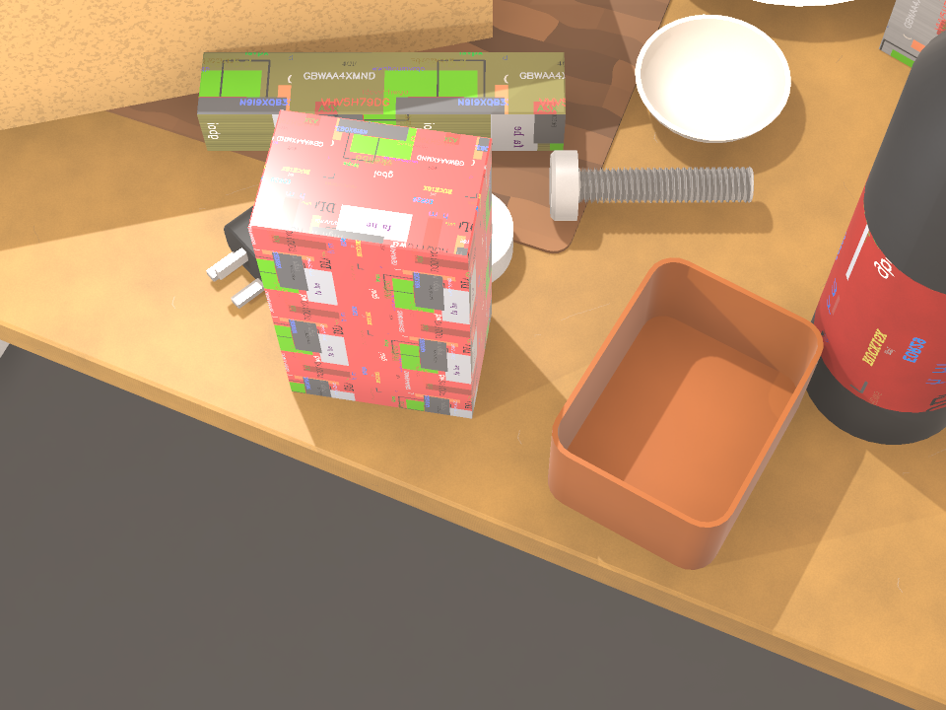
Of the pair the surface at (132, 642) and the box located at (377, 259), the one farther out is the surface at (132, 642).
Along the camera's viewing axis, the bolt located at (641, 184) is 83.2 centimetres out.
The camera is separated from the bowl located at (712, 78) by 89.1 centimetres.
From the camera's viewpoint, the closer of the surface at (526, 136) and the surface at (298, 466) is the surface at (526, 136).
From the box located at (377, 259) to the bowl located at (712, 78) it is 31.1 centimetres.
